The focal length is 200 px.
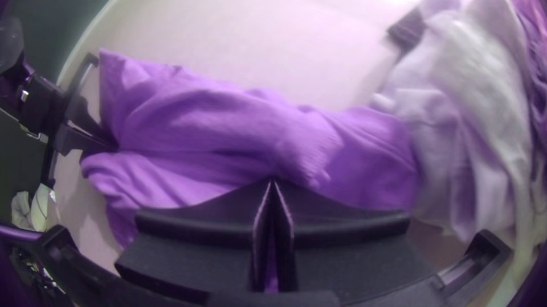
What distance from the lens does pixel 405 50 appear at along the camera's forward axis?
15.1 centimetres

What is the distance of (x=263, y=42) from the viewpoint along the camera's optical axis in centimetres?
19.0

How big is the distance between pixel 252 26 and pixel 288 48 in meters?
0.058

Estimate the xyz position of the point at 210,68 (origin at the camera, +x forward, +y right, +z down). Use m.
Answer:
(0.194, -0.068, -0.066)

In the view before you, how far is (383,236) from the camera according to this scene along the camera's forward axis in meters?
0.036

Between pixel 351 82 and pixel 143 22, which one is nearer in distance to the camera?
pixel 351 82

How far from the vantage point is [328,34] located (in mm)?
177

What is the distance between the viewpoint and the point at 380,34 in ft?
0.546

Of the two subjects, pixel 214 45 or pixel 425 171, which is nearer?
pixel 425 171

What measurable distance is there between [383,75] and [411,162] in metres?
0.091

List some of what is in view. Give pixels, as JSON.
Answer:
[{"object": "t-shirt", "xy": [216, 125]}]

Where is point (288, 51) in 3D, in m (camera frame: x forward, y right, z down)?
(0.180, 0.013, -0.077)

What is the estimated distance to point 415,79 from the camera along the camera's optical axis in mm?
111

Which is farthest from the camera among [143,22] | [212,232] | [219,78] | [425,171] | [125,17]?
[125,17]

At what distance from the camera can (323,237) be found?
0.118 feet

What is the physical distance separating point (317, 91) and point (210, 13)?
19.4 cm

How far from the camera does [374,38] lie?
0.546ft

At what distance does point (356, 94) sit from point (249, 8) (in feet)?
0.566
